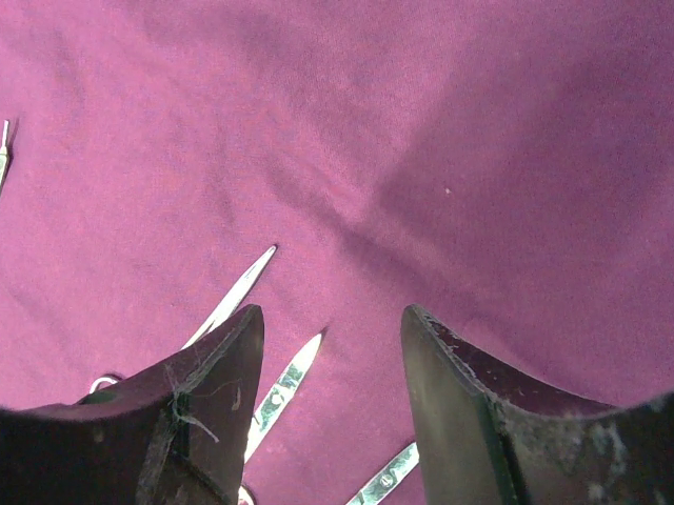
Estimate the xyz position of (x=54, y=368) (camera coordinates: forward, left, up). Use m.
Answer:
(0.278, 0.176, -0.072)

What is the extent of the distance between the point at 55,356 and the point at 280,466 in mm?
156

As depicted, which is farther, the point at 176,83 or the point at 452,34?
the point at 176,83

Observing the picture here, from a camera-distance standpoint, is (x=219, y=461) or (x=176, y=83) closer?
(x=219, y=461)

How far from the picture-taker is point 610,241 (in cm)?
17.8

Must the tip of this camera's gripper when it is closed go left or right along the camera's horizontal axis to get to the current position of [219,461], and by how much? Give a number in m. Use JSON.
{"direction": "left", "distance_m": 0.023}

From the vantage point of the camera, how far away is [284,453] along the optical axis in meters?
0.239

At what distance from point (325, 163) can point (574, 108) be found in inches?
4.03

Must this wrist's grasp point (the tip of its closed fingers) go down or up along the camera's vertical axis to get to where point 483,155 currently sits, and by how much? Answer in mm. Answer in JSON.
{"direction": "up", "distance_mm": 60}

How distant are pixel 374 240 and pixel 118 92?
152 mm

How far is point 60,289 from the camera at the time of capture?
0.266 metres

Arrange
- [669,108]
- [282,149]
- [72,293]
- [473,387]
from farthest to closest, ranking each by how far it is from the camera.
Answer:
[72,293] > [282,149] > [669,108] > [473,387]

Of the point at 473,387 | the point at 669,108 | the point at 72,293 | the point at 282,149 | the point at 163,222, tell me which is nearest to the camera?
the point at 473,387

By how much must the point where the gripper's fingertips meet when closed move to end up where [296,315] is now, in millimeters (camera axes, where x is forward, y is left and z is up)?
(75, 18, -11)

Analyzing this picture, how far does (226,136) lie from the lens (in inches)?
8.60

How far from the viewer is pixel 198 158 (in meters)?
0.225

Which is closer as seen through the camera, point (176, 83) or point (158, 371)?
point (158, 371)

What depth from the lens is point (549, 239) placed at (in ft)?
0.605

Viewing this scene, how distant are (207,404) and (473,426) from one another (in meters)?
0.048

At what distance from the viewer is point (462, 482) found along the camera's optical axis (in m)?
0.079

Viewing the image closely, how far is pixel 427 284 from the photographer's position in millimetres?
202

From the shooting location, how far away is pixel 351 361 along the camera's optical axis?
0.219 metres

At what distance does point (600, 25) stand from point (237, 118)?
0.153 m

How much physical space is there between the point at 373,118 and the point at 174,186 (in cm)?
10.7

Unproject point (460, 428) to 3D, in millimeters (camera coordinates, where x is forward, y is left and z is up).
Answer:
(79, -22, -31)

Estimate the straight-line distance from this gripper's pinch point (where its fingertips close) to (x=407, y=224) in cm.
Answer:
6.9

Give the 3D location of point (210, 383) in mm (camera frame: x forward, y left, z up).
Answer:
(87, 24, -25)
